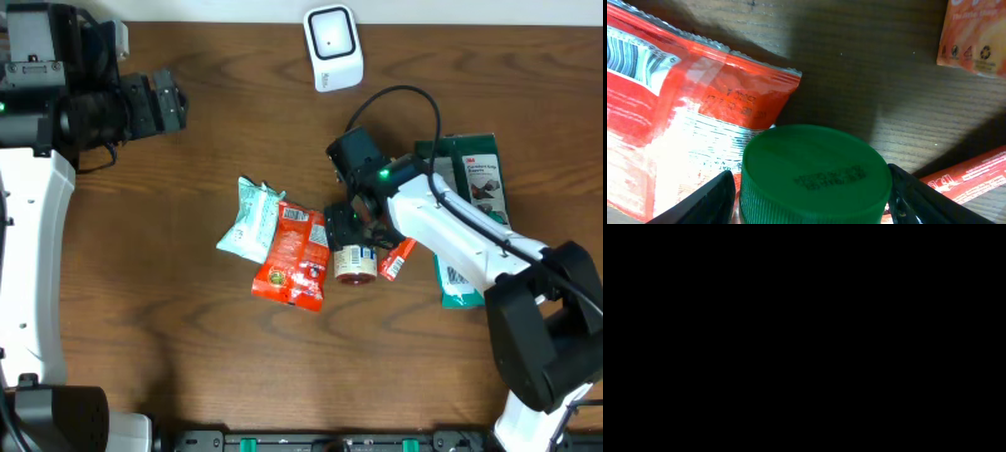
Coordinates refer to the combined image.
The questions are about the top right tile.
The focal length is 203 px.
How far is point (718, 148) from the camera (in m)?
0.101
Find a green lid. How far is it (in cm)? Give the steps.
Location: (816, 164)
Opposite edges: (743, 174), (890, 174)
Size in pixels = 890 - 743 = 147 px
Physical size: about 5.9 cm
Depth = focal length * physical size / size in pixels = 203 * 5.9 / 147 = 8.1 cm
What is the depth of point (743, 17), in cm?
10.8
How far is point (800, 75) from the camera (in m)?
0.106
